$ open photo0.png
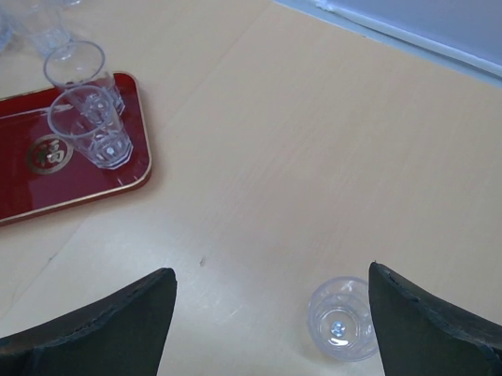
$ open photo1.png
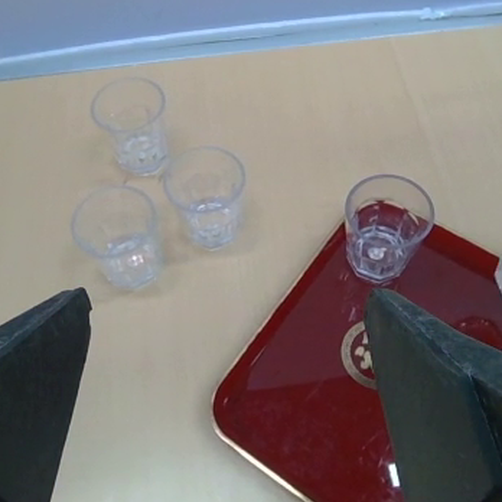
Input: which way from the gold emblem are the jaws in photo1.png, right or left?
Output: Left.
